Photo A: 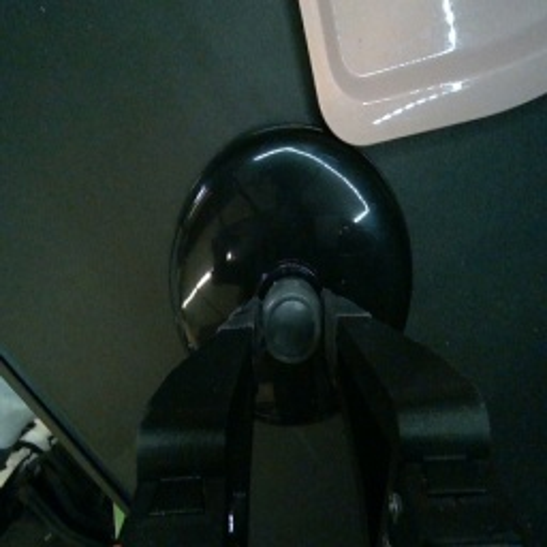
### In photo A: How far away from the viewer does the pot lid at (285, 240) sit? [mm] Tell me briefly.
About 151 millimetres from the camera.

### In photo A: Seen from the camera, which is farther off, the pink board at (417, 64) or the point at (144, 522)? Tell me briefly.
The pink board at (417, 64).

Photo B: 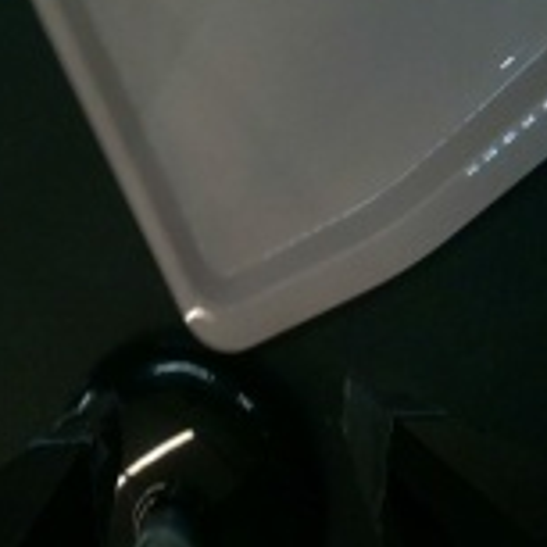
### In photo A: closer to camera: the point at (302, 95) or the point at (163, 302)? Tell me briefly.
Pretty sure it's the point at (302, 95).

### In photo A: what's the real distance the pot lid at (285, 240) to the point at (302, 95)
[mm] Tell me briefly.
Around 50 millimetres, point to point.

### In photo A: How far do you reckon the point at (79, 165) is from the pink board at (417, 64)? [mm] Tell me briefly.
That's roughly 161 millimetres.

